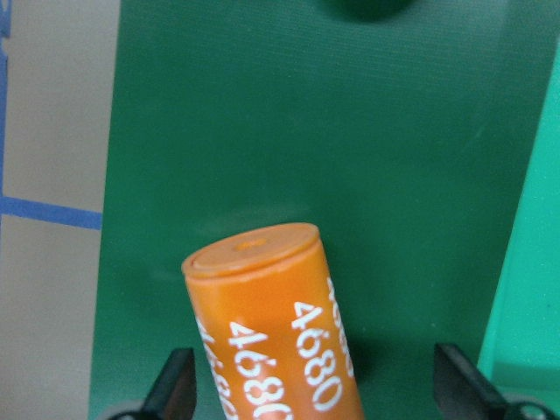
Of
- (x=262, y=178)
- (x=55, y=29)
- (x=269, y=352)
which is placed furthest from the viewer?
(x=55, y=29)

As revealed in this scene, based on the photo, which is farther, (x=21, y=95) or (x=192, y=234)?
(x=21, y=95)

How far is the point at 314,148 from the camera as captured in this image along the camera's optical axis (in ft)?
0.481

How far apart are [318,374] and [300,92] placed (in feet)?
0.313

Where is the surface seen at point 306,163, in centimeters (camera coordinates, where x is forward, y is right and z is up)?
(14.7, 0.9, 1.7)

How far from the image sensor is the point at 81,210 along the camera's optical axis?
0.222 m

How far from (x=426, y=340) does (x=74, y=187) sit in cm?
19.0

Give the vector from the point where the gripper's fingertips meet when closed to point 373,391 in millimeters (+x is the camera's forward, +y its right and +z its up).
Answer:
(2, 25, -15)

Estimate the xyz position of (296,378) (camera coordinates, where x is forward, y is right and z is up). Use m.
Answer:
(0.128, 0.005, -0.053)

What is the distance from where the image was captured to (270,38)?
140 mm

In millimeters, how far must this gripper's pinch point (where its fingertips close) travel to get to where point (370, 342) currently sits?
24

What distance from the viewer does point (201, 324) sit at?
0.134 m

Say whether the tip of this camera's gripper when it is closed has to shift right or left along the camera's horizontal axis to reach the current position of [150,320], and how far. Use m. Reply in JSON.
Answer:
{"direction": "left", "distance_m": 0.063}

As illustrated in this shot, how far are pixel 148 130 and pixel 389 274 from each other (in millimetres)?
103

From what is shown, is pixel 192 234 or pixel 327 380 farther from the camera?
pixel 192 234

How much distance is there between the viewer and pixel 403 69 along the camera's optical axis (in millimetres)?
141

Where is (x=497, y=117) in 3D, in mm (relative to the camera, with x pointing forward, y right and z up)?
(143, 76, 33)

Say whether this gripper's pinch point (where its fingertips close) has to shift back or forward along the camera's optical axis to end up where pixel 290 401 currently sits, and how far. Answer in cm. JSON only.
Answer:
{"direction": "back", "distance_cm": 3.2}

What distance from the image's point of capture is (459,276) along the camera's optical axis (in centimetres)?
15.3

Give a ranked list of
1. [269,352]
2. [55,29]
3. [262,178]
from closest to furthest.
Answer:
[269,352] → [262,178] → [55,29]

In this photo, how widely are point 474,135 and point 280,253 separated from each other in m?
0.082

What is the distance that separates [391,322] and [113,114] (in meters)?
0.128

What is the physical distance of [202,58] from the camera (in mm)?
141

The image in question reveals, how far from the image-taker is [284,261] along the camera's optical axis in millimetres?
125

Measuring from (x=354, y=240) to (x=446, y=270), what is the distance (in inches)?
1.44

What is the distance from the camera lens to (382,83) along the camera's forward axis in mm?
142
